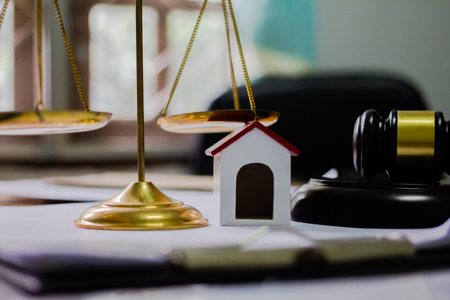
- Please verify whether the lens is less than 0.68 meters from the point at (x=180, y=218).
- Yes
- Need depth of the round brass base at (x=140, y=212) from the camera. Roughly is fine.
- Around 0.52 meters
- Tell me the distance between the camera and the blurred black chair. Roughly is fine.
- Around 1.51 meters
- If you measured from the camera, would the scale pan at (x=214, y=120) or the point at (x=318, y=81) be closer?
- The scale pan at (x=214, y=120)
- Work out how far the red roof is from the camera's viewpoint. Roughly is fine.
- Around 0.54 meters
- Depth reading at the gavel head? Roughly is fine.
- Around 0.55 meters
- Estimate depth: the point at (x=442, y=128). Roughly is fine.
- Around 0.54 meters
